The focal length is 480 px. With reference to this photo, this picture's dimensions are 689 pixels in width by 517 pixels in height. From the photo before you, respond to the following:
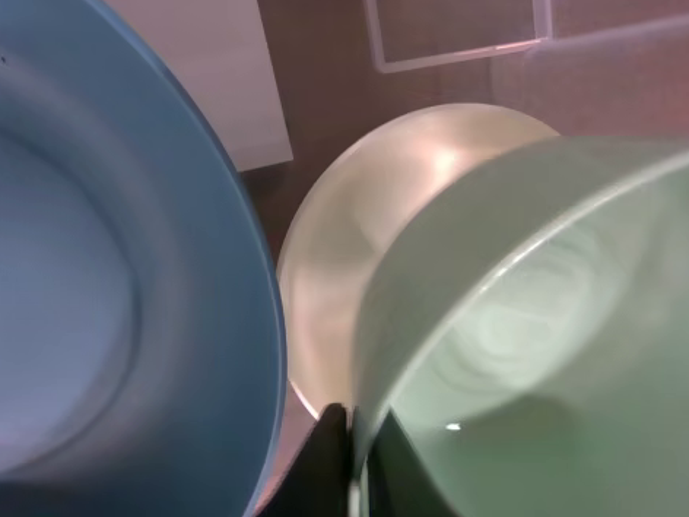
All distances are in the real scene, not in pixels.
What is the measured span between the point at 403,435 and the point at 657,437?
100 mm

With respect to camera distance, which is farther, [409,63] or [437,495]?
[409,63]

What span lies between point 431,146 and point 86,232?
0.124m

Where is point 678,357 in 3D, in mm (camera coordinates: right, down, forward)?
(96, 28, 131)

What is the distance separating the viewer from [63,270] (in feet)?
0.495

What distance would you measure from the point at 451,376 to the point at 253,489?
0.210 feet

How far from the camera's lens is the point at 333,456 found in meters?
0.071

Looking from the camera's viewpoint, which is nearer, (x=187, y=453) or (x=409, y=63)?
(x=187, y=453)

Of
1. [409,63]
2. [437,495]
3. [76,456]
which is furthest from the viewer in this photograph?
[409,63]

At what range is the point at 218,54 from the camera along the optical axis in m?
0.173

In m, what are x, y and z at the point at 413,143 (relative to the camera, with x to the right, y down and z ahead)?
(0.027, -0.044, 0.182)

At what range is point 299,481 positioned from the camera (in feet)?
0.209

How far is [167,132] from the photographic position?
117mm

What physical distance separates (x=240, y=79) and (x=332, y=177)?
0.049m

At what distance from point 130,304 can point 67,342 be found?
0.081 ft

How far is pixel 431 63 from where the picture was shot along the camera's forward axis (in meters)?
0.190

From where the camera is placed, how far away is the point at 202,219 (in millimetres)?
128

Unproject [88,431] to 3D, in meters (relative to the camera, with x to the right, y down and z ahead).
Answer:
(-0.086, 0.058, 0.162)

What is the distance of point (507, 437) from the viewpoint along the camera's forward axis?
0.469 feet

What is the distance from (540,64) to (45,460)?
0.795 ft

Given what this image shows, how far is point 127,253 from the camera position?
150 mm

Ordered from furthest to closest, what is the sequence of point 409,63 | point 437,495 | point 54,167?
1. point 409,63
2. point 54,167
3. point 437,495

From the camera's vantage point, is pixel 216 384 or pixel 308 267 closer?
pixel 216 384
